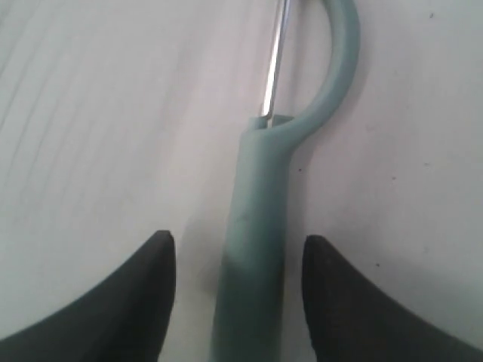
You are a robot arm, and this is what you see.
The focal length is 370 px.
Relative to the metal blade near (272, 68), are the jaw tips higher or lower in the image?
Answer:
lower
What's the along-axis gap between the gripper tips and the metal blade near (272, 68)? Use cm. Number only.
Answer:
3.1
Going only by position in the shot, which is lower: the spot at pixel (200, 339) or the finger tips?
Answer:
the spot at pixel (200, 339)
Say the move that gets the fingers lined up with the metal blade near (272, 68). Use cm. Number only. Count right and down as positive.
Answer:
[1.2, -5.9]
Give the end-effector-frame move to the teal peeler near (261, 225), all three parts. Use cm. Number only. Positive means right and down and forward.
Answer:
[0.7, -1.4, 0.1]
